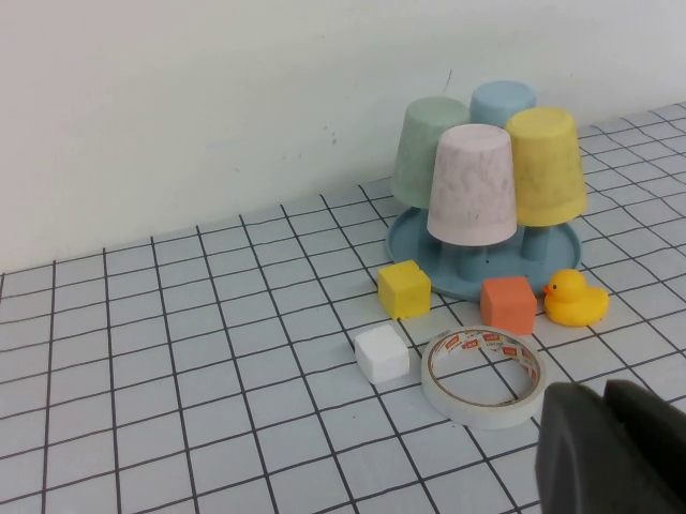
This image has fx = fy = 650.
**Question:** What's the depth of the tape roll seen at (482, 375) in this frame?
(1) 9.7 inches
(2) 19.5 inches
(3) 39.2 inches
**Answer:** 2

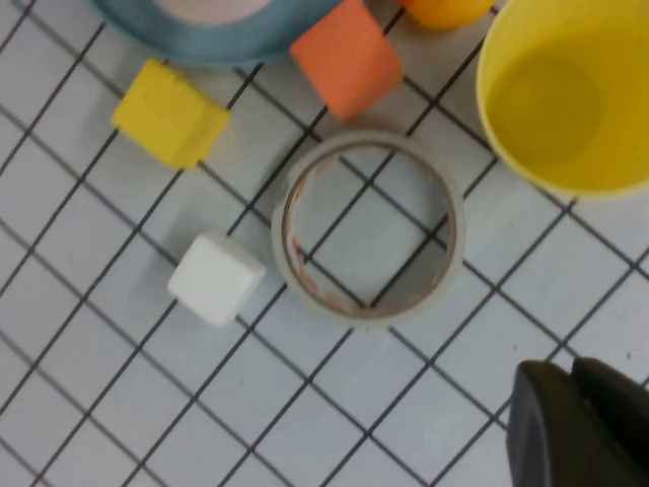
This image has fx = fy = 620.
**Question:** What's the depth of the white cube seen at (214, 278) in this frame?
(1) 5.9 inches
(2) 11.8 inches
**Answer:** 2

